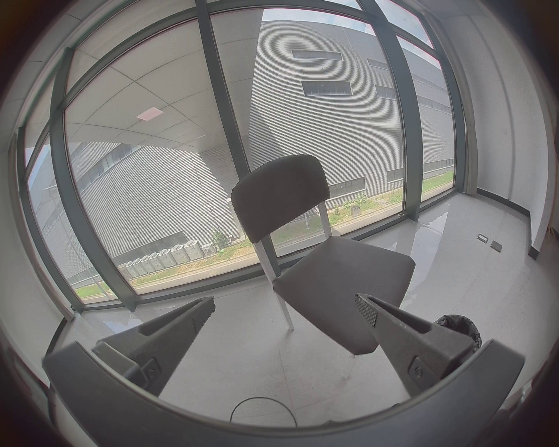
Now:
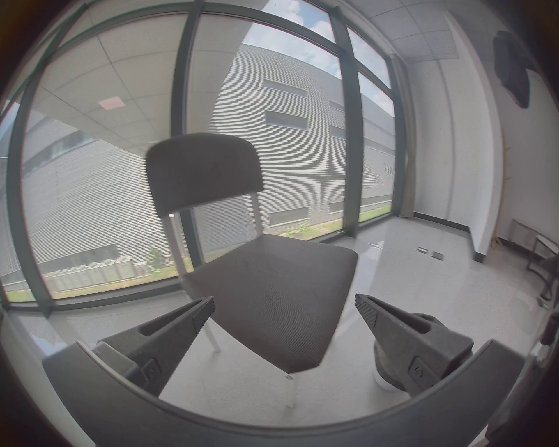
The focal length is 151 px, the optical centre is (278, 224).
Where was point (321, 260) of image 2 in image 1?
[383, 269]
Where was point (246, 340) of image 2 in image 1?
[328, 332]
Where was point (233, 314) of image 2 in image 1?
[319, 314]
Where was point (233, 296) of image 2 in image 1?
[317, 300]
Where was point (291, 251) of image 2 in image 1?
[358, 258]
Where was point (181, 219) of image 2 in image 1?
hidden
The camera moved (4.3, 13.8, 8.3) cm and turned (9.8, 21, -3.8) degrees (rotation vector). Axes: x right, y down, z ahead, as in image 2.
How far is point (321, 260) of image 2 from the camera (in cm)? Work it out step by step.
In image 1: (383, 269)
Lens distortion: too large to triangulate
Depth by eye ~ 37.9 cm
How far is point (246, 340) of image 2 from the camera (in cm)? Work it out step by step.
In image 1: (328, 332)
Lens distortion: too large to triangulate
Depth by eye ~ 19.2 cm
